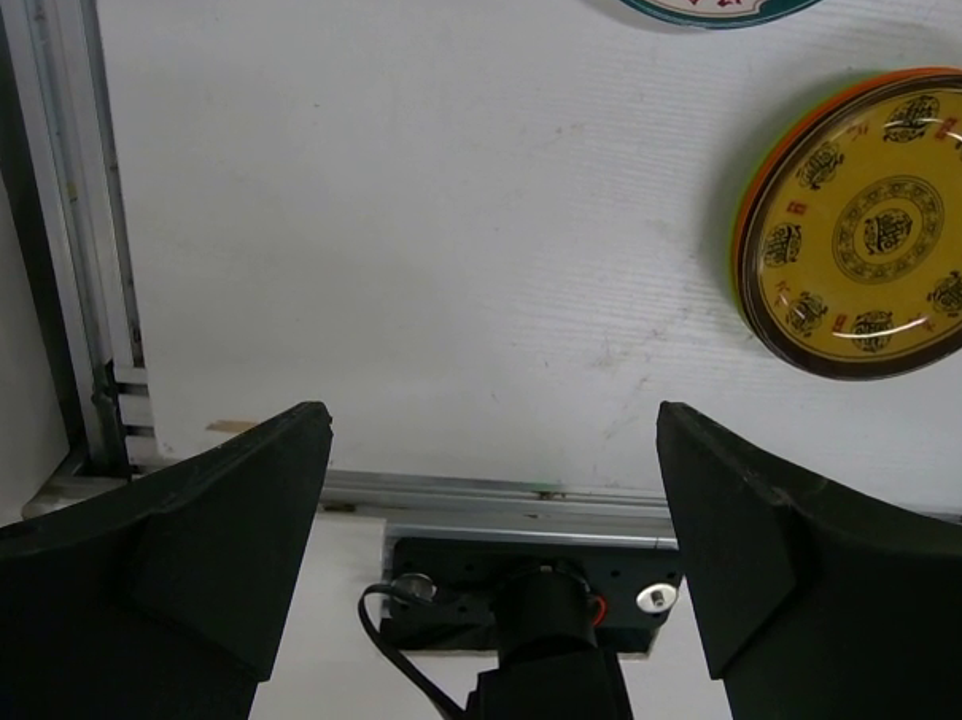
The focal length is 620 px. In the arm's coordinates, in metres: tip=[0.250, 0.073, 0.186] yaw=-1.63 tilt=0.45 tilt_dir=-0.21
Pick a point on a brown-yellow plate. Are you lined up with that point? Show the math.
Brown-yellow plate: pixel (875, 251)
Where the gripper would land: (475, 226)
Offset right in the picture: about 0.199 m
Offset up in the picture: about -0.012 m
Picture right, in the arm's axes = (cos(yaw), sin(yaw)) = (cos(-1.63), sin(-1.63)) = (-0.059, -0.998)
Picture up, in the arm's axes = (-sin(yaw), cos(yaw)) = (0.998, -0.059)
Move = offset right * picture right + offset up * picture up = 0.199 * (-0.059, -0.998) + (-0.012) * (0.998, -0.059) = (-0.024, -0.198) m
New position = tip + move = (0.250, 0.073) + (-0.024, -0.198) = (0.226, -0.125) m
Length of the move = sqrt((-0.024)^2 + (-0.198)^2) = 0.199 m
Lined up (within 0.02 m)? 0.199 >= 0.02, so no
